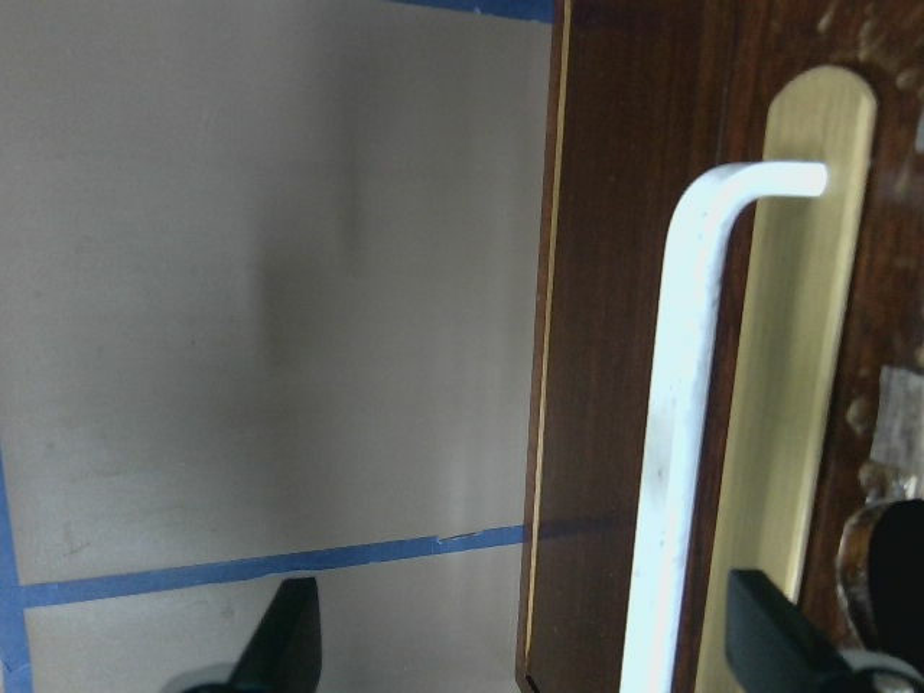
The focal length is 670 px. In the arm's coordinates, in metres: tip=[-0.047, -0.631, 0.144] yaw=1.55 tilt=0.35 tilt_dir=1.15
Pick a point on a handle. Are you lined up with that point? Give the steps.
Handle: pixel (679, 433)
Spot straight below the gripper: (385, 399)
Error right in the image ≈ 0.038 m
Error up in the image ≈ 0.038 m (measured in the arm's xy plane; from this camera angle, the point appears below the landing spot)
Image right, in the arm's axes = (cos(yaw), sin(yaw)) = (cos(1.55), sin(1.55)) = (0.021, 1.000)
Image up, in the arm's axes = (-sin(yaw), cos(yaw)) = (-1.000, 0.021)
Move = error right · image right + error up · image up = 0.038 · (0.021, 1.000) + 0.038 · (-1.000, 0.021) = (-0.037, 0.039) m
New position = tip + move = (-0.047, -0.631) + (-0.037, 0.039) = (-0.084, -0.592) m
Distance to move = √((-0.037)² + 0.039²) = 0.054 m
Lined up (within 0.02 m)? 0.054 ≥ 0.02, so no
